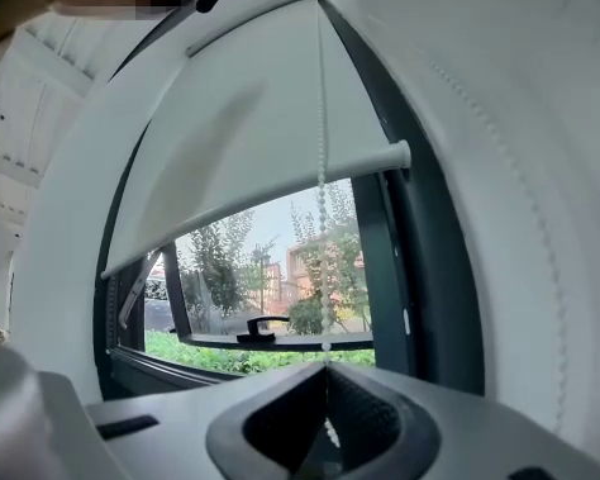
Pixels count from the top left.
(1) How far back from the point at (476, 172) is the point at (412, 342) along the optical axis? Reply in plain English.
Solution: The additional distance from the camera to the point at (412, 342), beyond the point at (476, 172), is 48 mm.
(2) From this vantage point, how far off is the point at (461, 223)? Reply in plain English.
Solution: The depth of the point at (461, 223) is 115 mm.
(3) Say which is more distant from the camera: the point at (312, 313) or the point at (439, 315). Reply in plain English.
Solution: Of the point at (312, 313) and the point at (439, 315), the camera is farther from the point at (312, 313).
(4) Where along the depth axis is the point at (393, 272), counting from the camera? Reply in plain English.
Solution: The depth at the point at (393, 272) is 160 mm.
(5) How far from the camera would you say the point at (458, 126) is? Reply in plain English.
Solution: In this image, the depth of the point at (458, 126) is roughly 95 mm.
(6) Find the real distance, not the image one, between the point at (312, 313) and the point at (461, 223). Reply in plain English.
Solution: The direct distance between the point at (312, 313) and the point at (461, 223) works out to 378 mm.
